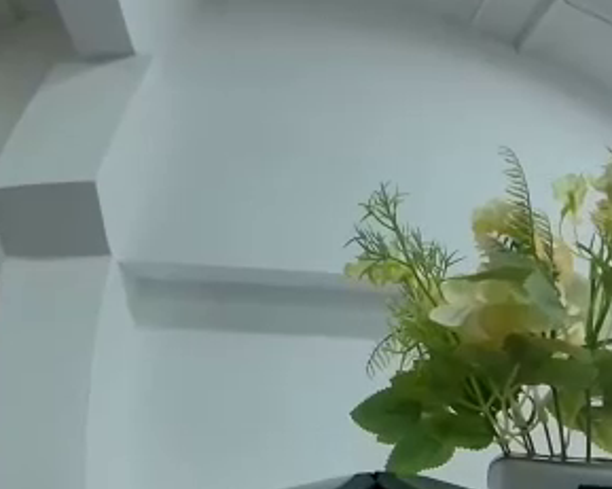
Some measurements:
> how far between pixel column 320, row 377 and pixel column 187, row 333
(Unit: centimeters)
I'd say 15.6 cm.
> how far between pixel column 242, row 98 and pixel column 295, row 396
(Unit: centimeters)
I'd say 35.0 cm.
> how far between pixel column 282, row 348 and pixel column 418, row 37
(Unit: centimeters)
I'd say 37.4 cm.
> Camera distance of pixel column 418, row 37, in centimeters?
About 32.5 cm.
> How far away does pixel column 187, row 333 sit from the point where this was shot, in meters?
Depth: 0.340 m.
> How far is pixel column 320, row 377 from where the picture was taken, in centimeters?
33.4 cm.
